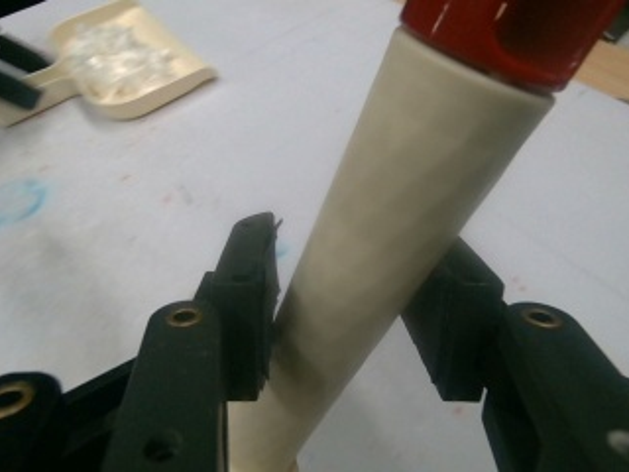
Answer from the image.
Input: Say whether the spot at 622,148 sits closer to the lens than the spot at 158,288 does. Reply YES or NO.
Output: NO
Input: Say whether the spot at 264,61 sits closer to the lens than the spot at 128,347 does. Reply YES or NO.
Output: NO
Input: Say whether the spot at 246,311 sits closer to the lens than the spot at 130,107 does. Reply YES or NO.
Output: YES
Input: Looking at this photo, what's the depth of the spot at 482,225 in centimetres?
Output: 26.7cm
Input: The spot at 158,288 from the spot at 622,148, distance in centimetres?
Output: 32.1cm
